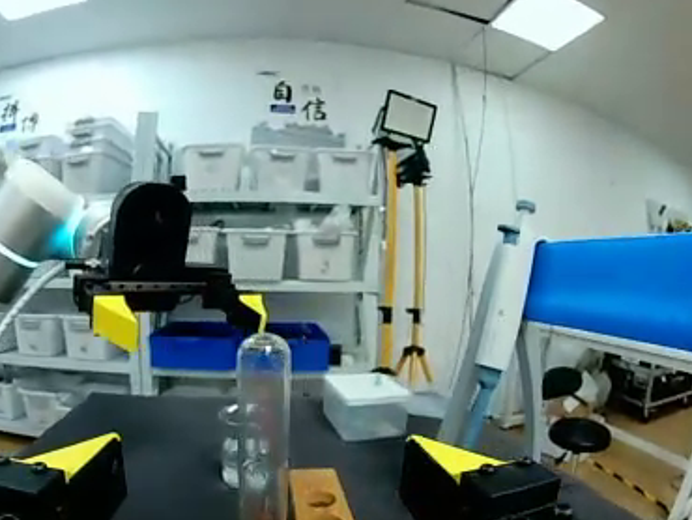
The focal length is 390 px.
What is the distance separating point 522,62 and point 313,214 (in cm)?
211.3

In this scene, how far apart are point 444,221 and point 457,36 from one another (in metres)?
1.331

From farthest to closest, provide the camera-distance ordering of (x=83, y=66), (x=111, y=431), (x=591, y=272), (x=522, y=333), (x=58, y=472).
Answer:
(x=83, y=66)
(x=111, y=431)
(x=522, y=333)
(x=591, y=272)
(x=58, y=472)

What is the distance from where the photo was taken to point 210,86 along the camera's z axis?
2305 mm

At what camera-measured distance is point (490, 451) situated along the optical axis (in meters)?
0.474

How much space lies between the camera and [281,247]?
5.752 feet

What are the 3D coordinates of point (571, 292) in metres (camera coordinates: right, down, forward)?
(0.172, 0.019, 0.263)

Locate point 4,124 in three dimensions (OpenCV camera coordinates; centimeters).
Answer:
(-235.8, -109.4, 192.9)

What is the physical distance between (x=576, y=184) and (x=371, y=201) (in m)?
2.241

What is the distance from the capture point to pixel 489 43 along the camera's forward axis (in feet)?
7.999

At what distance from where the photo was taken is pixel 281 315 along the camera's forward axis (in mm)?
2358

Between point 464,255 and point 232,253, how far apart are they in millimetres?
1620

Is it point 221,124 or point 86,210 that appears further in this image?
point 221,124

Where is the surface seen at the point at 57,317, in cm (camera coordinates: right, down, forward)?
(-144.4, 26.2, 158.9)

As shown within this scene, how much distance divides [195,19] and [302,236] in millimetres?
1675

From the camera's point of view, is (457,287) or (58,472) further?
(457,287)

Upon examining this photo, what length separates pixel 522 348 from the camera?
1.213 ft

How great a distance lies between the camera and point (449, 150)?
8.765ft

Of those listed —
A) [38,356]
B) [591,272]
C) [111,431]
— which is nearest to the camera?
[591,272]

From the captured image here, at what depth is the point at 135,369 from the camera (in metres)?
1.633

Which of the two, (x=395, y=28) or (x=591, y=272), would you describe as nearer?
(x=591, y=272)

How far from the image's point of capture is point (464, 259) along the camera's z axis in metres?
2.638

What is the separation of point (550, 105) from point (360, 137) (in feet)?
6.260
